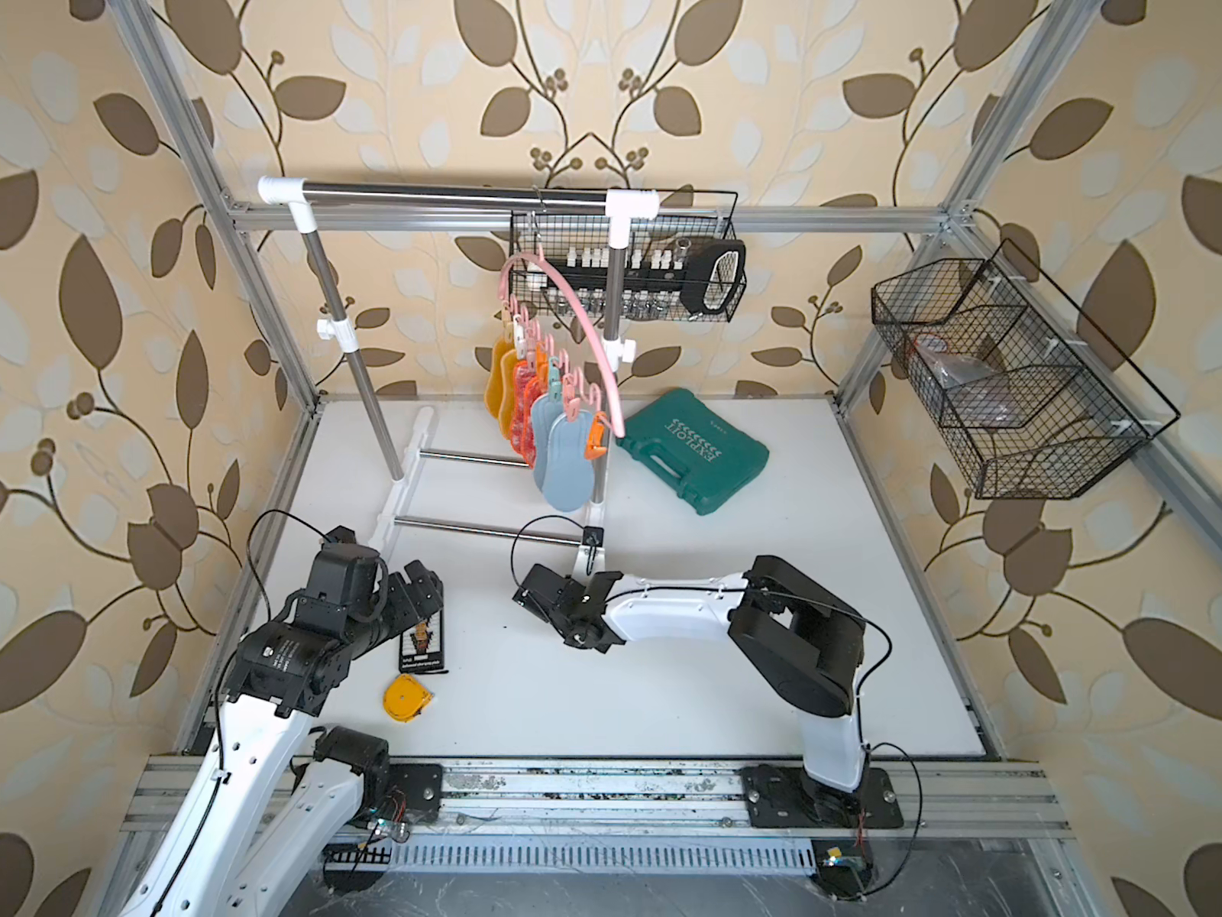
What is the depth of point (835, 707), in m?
0.486
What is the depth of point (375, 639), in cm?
61.1
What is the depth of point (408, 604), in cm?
65.2
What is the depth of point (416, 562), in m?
0.685
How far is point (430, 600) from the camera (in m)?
0.670
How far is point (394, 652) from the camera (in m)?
0.873
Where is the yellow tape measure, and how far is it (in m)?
(404, 699), 0.824 m
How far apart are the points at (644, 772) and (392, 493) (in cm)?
61.0
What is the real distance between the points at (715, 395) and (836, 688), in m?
0.861
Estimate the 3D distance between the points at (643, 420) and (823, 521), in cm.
38.0
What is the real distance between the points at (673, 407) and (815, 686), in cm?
74.2
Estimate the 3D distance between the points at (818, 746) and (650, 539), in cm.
47.3
